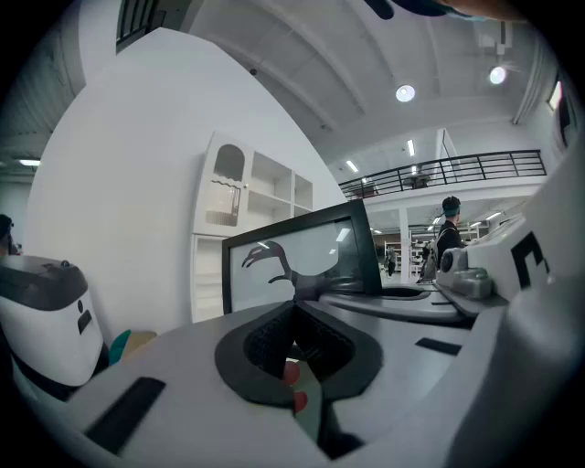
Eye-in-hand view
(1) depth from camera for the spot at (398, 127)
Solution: 1.84m
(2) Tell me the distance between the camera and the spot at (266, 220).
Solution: 1.24m
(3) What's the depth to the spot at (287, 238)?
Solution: 0.16m
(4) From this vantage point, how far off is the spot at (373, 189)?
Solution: 3.92m
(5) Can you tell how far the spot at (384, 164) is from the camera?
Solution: 3.03m
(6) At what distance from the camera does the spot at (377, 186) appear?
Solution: 3.83m
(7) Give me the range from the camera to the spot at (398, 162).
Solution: 2.83m
